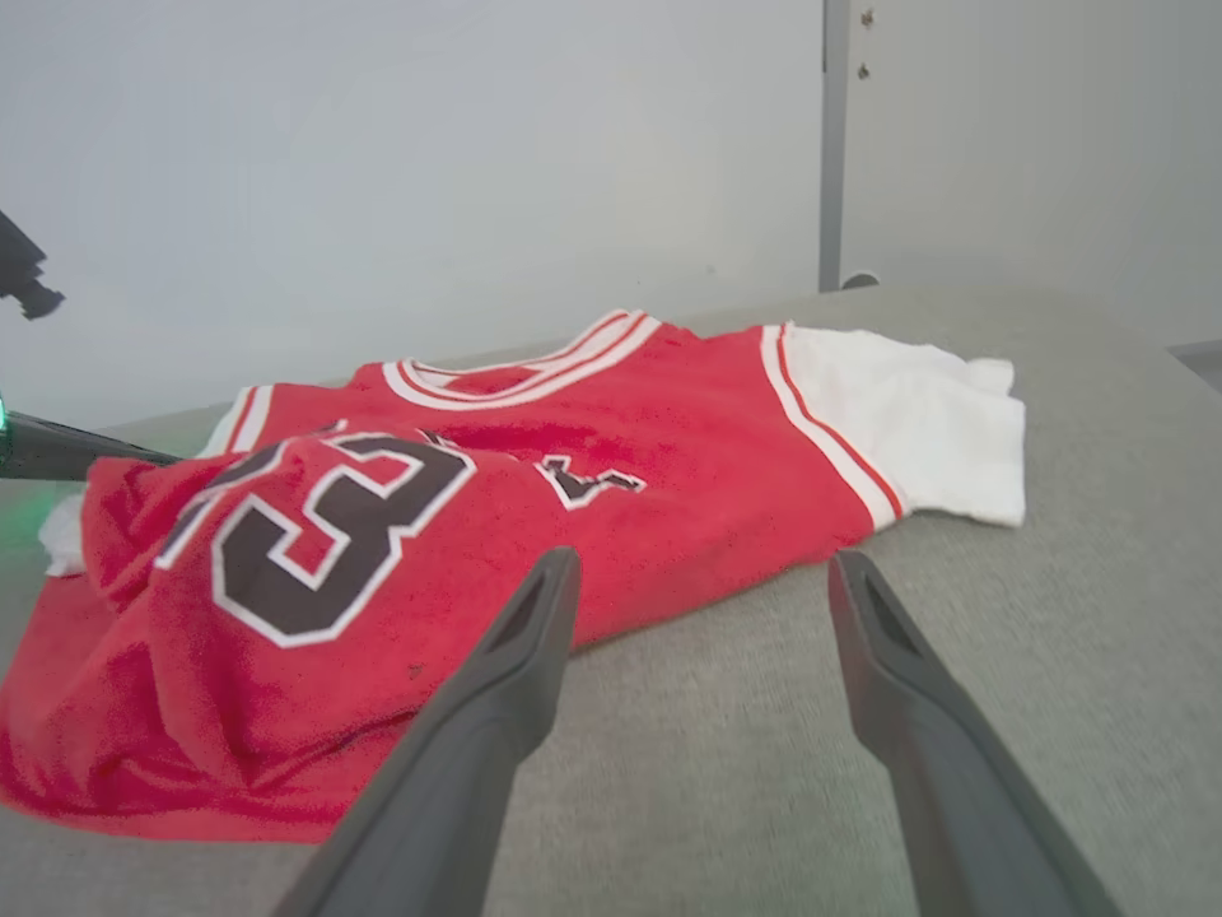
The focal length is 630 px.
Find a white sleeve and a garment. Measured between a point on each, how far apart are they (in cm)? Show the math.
White sleeve: at (920, 409), depth: about 26.5 cm
Garment: at (304, 562), depth: about 17.4 cm
Gap across the image: about 21.0 cm
Depth gap = 26.5 - 17.4 = 9.1 cm
Straight-line distance = sqrt(gap across the image^2 + depth gap^2) = sqrt(21.0^2 + 9.1^2) = 22.9 cm
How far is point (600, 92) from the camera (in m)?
0.450
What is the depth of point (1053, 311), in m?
0.392
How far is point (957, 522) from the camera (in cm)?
25.7
